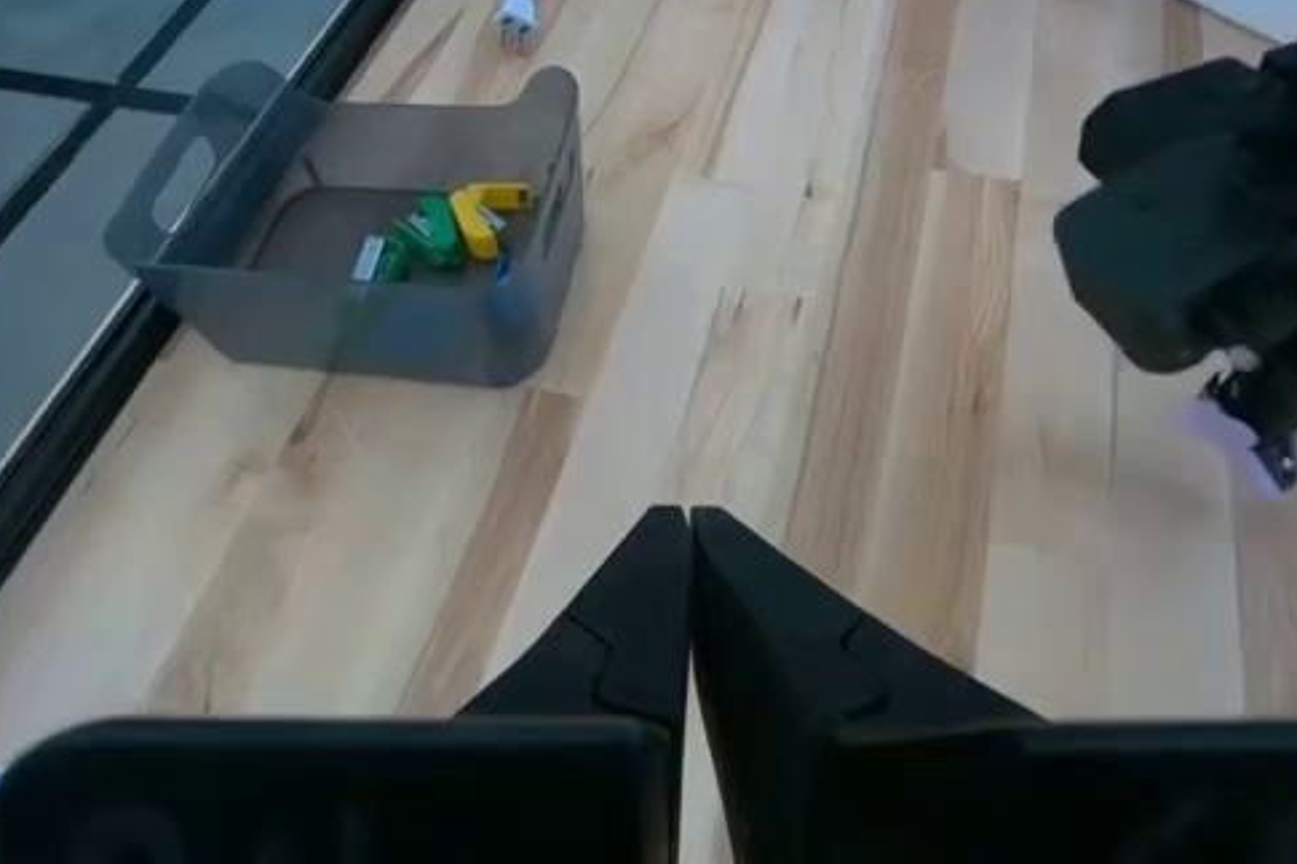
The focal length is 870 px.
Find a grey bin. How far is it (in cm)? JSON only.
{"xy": [322, 164], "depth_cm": 48.7}
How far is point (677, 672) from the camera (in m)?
0.065
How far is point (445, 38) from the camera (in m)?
0.563
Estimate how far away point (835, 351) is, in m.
0.396
